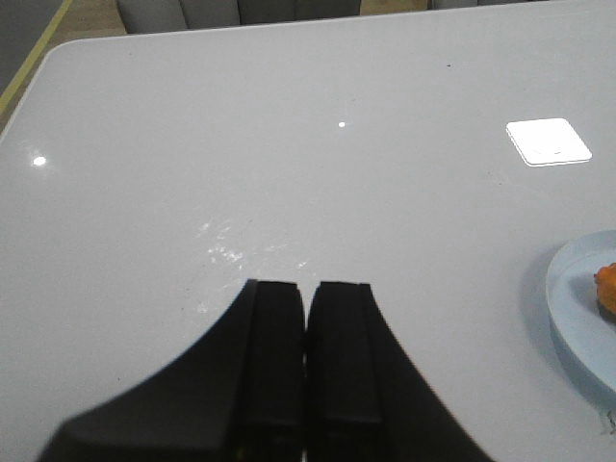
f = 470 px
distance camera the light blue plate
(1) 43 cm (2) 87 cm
1
